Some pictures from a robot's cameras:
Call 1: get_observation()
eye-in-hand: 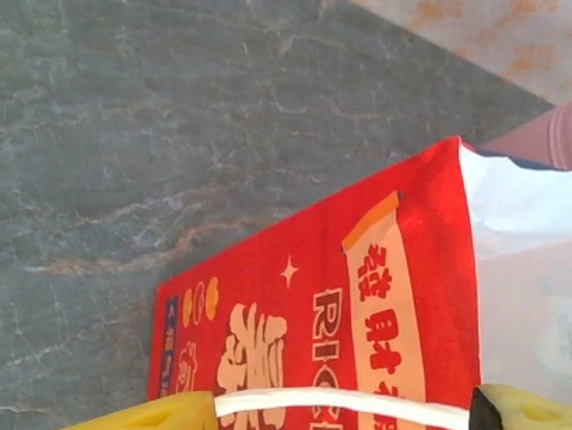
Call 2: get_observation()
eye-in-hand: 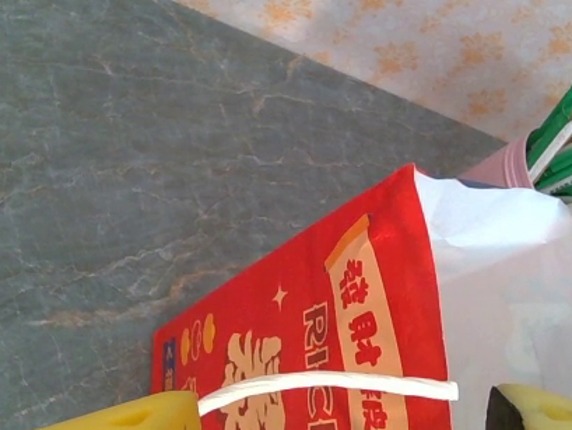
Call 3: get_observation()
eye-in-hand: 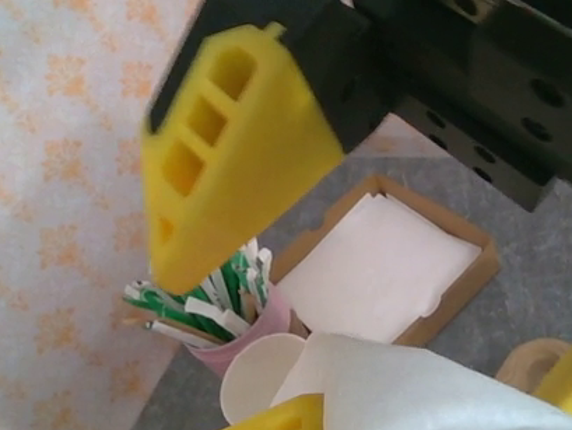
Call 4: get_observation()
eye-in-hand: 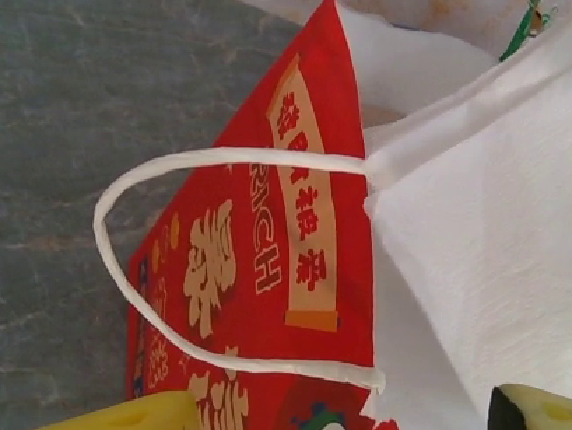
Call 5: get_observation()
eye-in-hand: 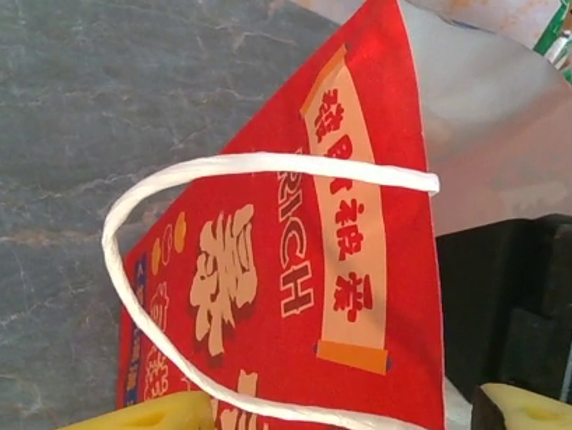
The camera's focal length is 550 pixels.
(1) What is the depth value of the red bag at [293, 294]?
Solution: 17.9 cm
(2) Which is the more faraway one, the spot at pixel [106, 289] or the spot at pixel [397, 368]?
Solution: the spot at pixel [106, 289]
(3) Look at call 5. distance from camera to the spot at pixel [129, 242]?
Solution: 38.3 cm
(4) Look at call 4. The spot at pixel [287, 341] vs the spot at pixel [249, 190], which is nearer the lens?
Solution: the spot at pixel [287, 341]
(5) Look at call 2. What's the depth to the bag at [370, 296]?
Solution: 18.8 cm
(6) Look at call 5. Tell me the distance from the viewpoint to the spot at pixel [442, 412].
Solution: 11.5 cm
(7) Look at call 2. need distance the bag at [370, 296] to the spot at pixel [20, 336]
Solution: 26.2 cm
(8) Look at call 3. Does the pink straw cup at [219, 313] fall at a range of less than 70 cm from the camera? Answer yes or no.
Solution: yes
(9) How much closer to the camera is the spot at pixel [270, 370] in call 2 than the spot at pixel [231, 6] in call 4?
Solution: 33.8 cm
